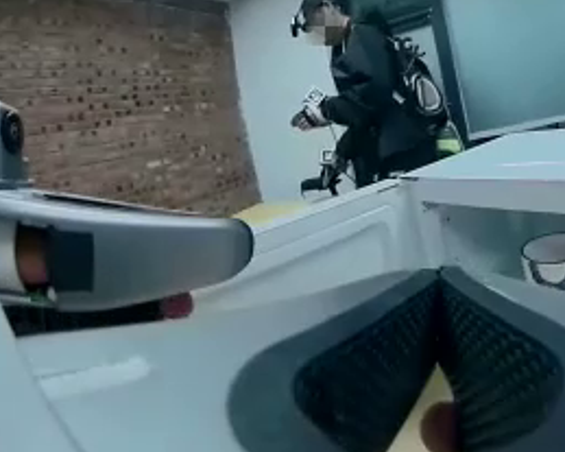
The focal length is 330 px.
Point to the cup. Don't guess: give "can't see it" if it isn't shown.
(x=555, y=263)

